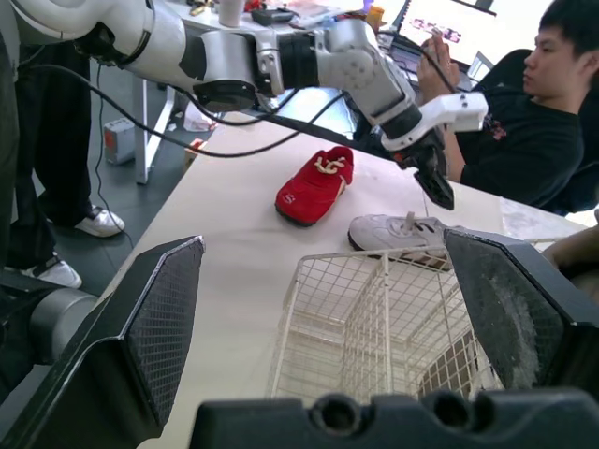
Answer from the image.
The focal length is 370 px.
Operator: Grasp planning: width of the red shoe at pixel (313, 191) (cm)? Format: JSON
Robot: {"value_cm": 7.0}
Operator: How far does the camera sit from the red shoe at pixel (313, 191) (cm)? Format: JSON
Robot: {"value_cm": 53.1}
